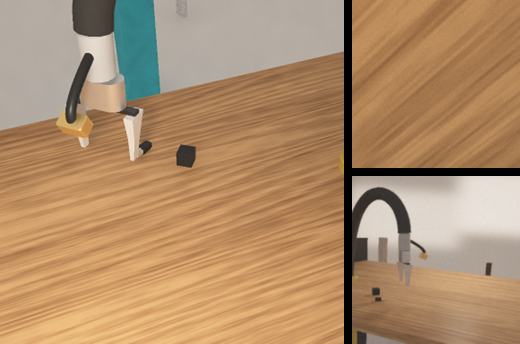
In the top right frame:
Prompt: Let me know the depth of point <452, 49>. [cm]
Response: About 17 cm.

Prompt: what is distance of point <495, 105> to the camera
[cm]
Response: That's 19 cm.

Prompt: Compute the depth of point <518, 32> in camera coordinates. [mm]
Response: The depth is 172 mm.

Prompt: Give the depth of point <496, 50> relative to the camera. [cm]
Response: 17 cm from the camera.

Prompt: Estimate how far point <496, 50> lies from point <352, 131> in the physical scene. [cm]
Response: They're about 9 cm apart.

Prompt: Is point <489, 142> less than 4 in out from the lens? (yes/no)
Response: no

